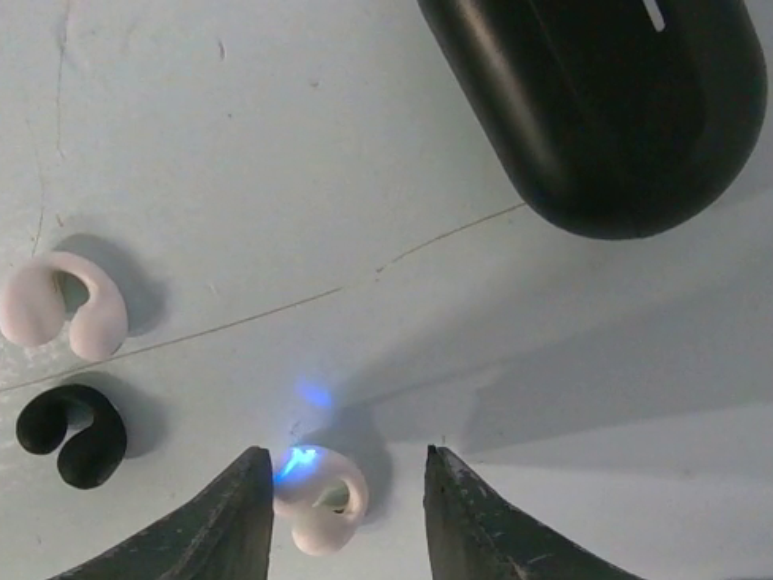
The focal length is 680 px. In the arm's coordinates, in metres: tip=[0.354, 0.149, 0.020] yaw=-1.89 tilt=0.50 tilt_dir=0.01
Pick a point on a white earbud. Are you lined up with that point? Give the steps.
White earbud: at (29, 297)
Where the gripper would land: (354, 440)
Error right in the image: about -0.071 m
Error up in the image: about 0.033 m
Image right, in the arm's axes = (cos(yaw), sin(yaw)) = (cos(-1.89), sin(-1.89)) = (-0.314, -0.949)
Image up, in the arm's axes = (-sin(yaw), cos(yaw)) = (0.949, -0.314)
Move = error right * image right + error up * image up = -0.071 * (-0.314, -0.949) + 0.033 * (0.949, -0.314) = (0.054, 0.057) m
New position = tip + move = (0.354, 0.149) + (0.054, 0.057) = (0.408, 0.206) m
Distance to move = sqrt(0.054^2 + 0.057^2) = 0.079 m
Lined up (within 0.02 m)? 0.079 >= 0.02, so no
